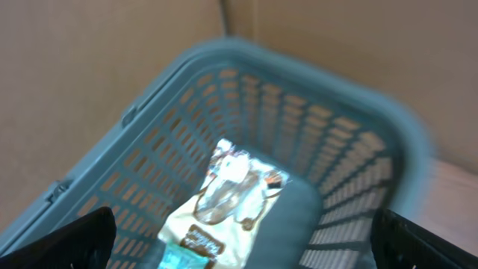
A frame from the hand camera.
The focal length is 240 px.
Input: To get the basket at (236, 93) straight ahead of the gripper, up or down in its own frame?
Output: Go down.
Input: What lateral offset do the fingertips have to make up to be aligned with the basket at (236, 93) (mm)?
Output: 6 mm left.
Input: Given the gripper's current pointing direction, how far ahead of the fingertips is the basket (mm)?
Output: 281 mm ahead.
